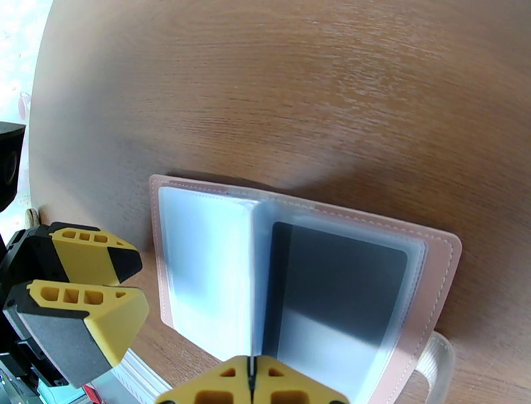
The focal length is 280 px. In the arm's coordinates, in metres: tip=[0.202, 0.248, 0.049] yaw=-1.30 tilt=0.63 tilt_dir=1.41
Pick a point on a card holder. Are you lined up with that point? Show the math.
Card holder: pixel (334, 291)
Where the gripper would land if lowered straight down: (304, 320)
Error right in the picture: about 0.012 m
Error up in the picture: about 0.017 m
Picture right, in the arm's axes = (cos(yaw), sin(yaw)) = (cos(-1.30), sin(-1.30)) = (0.267, -0.964)
Picture up, in the arm's axes = (-sin(yaw), cos(yaw)) = (0.964, 0.267)
Move = error right * picture right + error up * picture up = 0.012 * (0.267, -0.964) + 0.017 * (0.964, 0.267) = (0.020, -0.007) m
Target = tip + move = (0.202, 0.248) + (0.020, -0.007) = (0.222, 0.241) m
Length of the move = sqrt(0.020^2 + (-0.007)^2) = 0.021 m
Lined up (within 0.02 m)? 0.021 >= 0.02, so no
